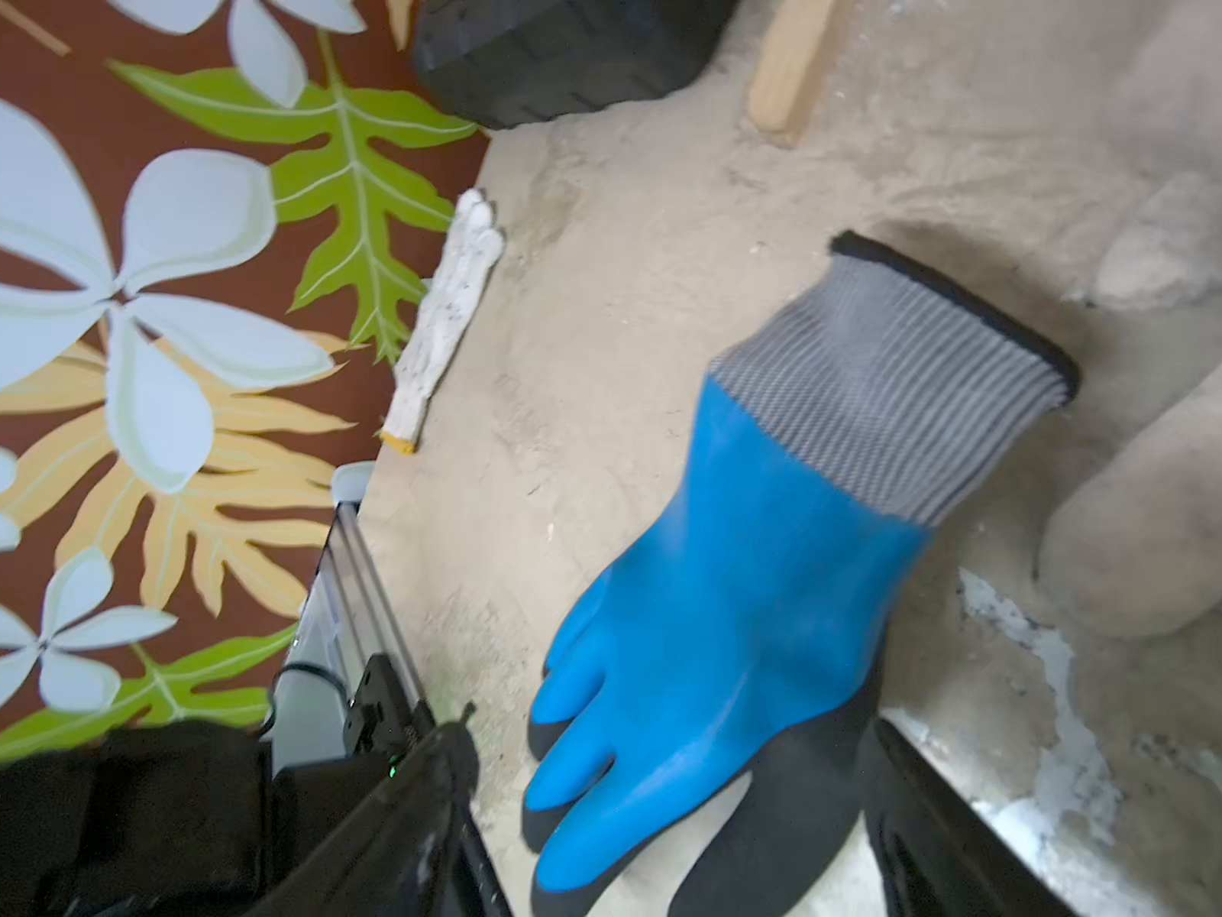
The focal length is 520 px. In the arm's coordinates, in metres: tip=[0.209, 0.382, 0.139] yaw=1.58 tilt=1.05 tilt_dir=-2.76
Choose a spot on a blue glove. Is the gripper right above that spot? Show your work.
Blue glove: pixel (873, 403)
Going straight down, the gripper lands at: (769, 749)
Gap right in the picture ≈ 0.044 m
Gap up in the picture ≈ 0.074 m
Picture right, in the arm's axes = (cos(yaw), sin(yaw)) = (cos(1.58), sin(1.58)) = (-0.009, 1.000)
Picture up, in the arm's axes = (-sin(yaw), cos(yaw)) = (-1.000, -0.009)
Move = gap right · picture right + gap up · picture up = 0.044 · (-0.009, 1.000) + 0.074 · (-1.000, -0.009) = (-0.074, 0.043) m
Goal = tip + move = (0.209, 0.382) + (-0.074, 0.043) = (0.135, 0.425) m
Length of the move = √((-0.074)² + 0.043²) = 0.086 m
Lined up (within 0.02 m)? 0.086 ≥ 0.02, so no
